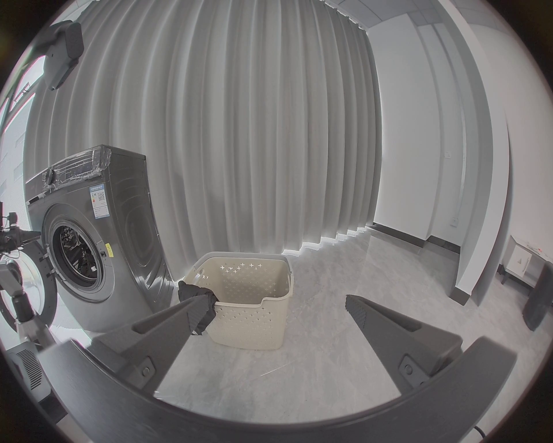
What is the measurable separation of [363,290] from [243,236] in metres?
0.891

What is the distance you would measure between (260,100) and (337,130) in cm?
71.3

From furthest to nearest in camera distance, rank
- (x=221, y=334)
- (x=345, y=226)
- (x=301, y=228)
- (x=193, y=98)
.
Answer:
(x=345, y=226), (x=301, y=228), (x=193, y=98), (x=221, y=334)

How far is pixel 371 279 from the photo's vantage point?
0.908 metres

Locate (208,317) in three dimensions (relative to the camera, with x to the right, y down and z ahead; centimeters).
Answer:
(-21.4, 30.2, 39.3)

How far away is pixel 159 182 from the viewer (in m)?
0.711

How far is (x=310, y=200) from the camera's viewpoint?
4.097 ft

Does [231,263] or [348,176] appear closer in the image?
[231,263]

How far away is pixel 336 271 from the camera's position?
3.365ft

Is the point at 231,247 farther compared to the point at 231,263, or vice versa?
the point at 231,247

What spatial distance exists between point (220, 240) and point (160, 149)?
0.697m

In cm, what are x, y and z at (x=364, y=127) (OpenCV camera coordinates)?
(92.1, -97.6, 127.1)

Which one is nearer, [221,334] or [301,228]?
[221,334]

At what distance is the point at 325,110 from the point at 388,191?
4.156ft

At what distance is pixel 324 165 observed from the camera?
1158 millimetres

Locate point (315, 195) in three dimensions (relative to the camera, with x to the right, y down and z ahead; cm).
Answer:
(32.6, -21.6, 123.7)

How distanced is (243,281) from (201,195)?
593 mm

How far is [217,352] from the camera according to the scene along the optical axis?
1.580ft

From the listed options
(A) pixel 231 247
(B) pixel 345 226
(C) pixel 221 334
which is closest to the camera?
(C) pixel 221 334

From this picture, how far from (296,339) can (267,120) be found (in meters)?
1.250

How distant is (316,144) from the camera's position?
109.3 centimetres

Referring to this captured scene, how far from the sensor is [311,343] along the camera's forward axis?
0.538 metres

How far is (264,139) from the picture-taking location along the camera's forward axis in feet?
2.992
